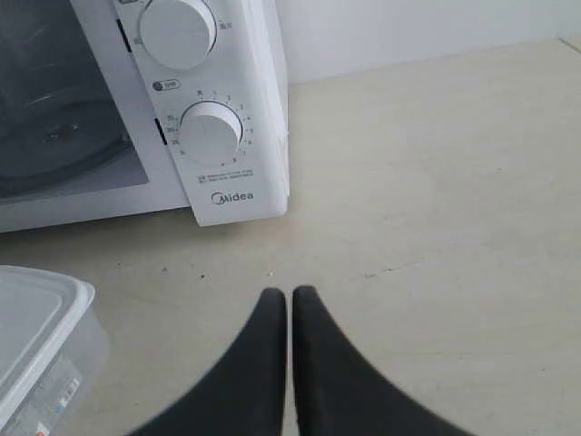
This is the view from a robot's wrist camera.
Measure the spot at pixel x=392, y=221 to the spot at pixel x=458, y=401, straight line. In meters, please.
Close to 0.166 meters.

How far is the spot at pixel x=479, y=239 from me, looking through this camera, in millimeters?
It's 359 millimeters away.

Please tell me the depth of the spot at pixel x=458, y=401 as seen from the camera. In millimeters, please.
Looks like 261 millimeters.

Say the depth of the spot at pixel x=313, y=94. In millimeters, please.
That's 631 millimeters.

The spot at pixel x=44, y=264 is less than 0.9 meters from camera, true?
Yes.

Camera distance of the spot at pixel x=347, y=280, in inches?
Its depth is about 13.7 inches.

